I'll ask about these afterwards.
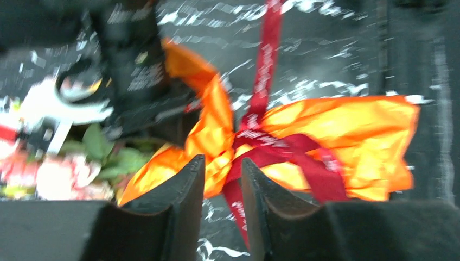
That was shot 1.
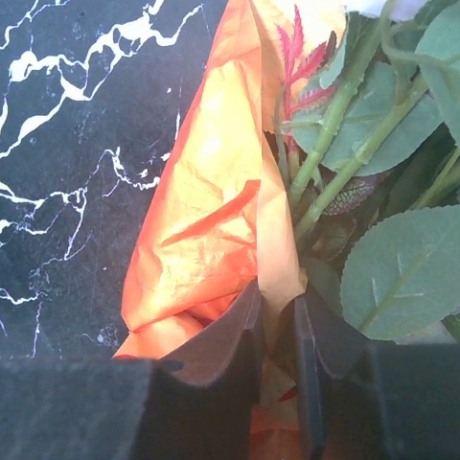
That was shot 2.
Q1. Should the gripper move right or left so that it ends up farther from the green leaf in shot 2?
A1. Left

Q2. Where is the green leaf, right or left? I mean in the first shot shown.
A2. Left

